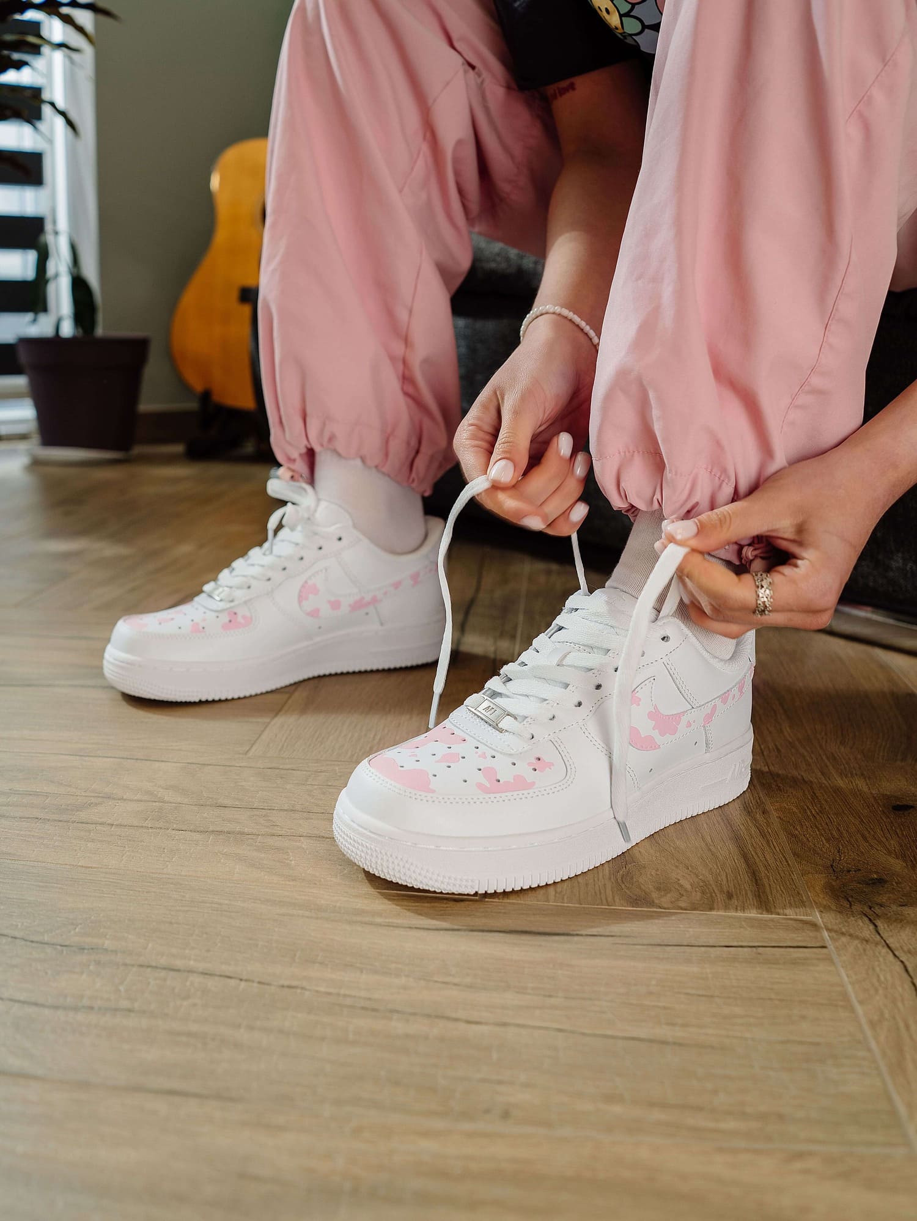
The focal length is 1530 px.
Input: What's the depth of the acoustic guitar in this frame? Use a full sentence.
Output: In this image, the depth of the acoustic guitar is roughly 104.6in.
Input: What's the depth of the white sneaker located at (562, 755) in this frame? Use a full sentence.
Output: In this image, the depth of the white sneaker located at (562, 755) is roughly 32.2in.
Input: What's the depth of the black flower pot in this frame? Use a full sentence.
Output: In this image, the depth of the black flower pot is roughly 95.0in.
Input: What's the depth of the surface at (571, 1025) in this frame? Use a full sentence.
Output: In this image, the depth of the surface at (571, 1025) is roughly 26.9in.
Input: What's the depth of the surface at (398, 109) in this frame? Use a full sentence.
Output: In this image, the depth of the surface at (398, 109) is roughly 42.3in.
Input: What's the depth of the surface at (412, 830) in this frame? Use a full sentence.
Output: In this image, the depth of the surface at (412, 830) is roughly 30.8in.
